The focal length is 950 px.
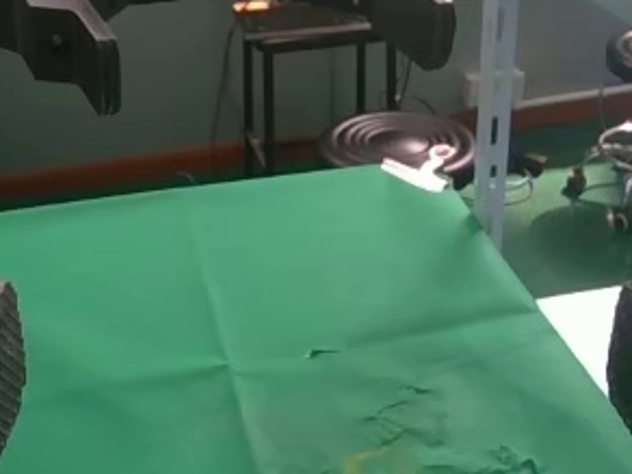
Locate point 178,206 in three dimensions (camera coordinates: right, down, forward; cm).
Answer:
(-13.1, -2.8, 88.8)

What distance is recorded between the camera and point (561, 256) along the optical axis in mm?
2252

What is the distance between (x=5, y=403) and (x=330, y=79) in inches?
92.12

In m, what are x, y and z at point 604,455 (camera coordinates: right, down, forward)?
(0.184, 0.141, 0.613)

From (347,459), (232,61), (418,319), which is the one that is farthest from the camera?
(232,61)

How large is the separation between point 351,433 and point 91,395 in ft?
0.610

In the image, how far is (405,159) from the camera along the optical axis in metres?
1.685

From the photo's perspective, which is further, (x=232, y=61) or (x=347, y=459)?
(x=232, y=61)

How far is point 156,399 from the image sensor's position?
2.158 ft

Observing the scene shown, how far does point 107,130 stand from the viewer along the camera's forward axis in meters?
2.387

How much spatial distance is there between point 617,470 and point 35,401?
392 mm

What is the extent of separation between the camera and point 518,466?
606 millimetres

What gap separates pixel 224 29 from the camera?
2329 millimetres

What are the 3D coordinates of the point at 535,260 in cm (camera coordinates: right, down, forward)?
(50.9, 5.7, 224.1)

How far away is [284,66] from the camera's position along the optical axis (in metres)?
2.389

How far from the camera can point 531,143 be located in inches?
106.89

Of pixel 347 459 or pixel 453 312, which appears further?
pixel 453 312

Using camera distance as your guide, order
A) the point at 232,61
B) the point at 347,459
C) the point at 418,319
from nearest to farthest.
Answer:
the point at 347,459 < the point at 418,319 < the point at 232,61

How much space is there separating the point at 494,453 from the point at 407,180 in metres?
0.364

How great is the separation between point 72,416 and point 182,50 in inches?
70.57

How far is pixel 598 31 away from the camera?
2717 millimetres

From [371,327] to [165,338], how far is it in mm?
158
